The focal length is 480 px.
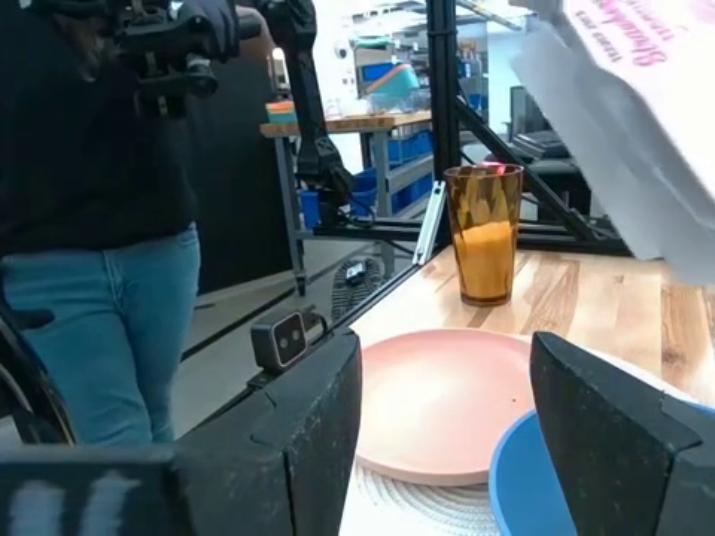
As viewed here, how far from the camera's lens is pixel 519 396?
1.290 ft

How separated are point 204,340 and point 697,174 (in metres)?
2.897

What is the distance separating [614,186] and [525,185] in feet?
1.914

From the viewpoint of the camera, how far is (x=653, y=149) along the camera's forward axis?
18.7cm

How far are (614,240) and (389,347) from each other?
456mm

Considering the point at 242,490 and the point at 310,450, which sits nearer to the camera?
the point at 242,490

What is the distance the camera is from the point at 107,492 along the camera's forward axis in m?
0.037

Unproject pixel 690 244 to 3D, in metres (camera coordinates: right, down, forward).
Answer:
(0.136, -0.009, 0.186)

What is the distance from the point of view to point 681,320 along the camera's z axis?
50.0 cm

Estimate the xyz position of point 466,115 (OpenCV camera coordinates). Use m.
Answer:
(0.178, -0.247, 0.768)

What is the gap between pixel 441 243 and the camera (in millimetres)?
839

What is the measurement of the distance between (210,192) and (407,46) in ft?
5.363

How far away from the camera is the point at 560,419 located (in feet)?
0.281

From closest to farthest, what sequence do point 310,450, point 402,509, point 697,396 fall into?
point 310,450 < point 402,509 < point 697,396

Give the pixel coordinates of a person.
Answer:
(84, 224)

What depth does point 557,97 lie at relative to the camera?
0.793 feet

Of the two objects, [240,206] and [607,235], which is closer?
[607,235]

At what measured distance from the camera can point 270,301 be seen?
338.3cm
